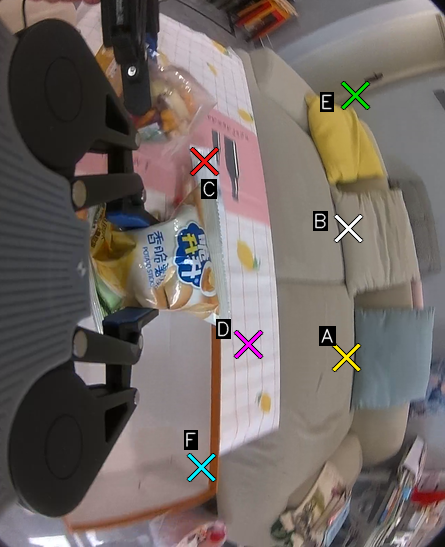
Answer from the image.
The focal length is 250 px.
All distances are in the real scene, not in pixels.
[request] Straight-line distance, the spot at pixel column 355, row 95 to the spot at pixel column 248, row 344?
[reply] ~309.6 cm
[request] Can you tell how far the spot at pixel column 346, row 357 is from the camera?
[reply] ~82.7 cm
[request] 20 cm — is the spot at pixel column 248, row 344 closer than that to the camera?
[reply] no
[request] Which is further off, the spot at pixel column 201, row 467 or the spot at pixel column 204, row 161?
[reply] the spot at pixel column 204, row 161
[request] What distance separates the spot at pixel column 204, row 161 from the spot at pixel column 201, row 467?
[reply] ~51.1 cm
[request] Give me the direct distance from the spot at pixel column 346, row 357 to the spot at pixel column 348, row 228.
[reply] ~50.0 cm
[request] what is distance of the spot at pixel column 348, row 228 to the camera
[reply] ~91.2 cm
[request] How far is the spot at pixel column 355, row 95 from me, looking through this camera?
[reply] ~208.7 cm
